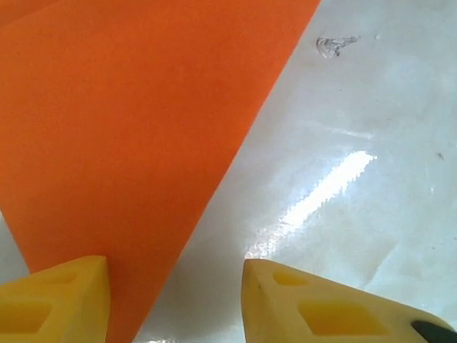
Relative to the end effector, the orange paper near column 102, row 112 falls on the left.
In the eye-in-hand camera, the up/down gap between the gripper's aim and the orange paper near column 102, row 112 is 3 cm up.
